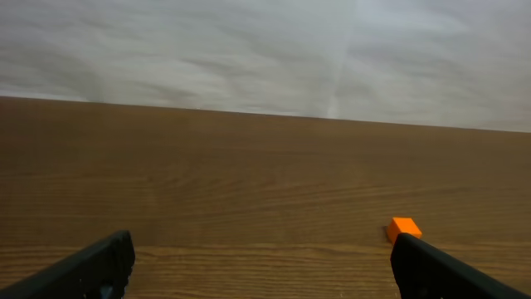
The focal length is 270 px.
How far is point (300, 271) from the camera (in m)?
0.29
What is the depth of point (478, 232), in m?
0.38
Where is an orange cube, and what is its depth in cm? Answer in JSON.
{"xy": [402, 224], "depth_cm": 33.1}
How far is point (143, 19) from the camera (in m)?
0.52
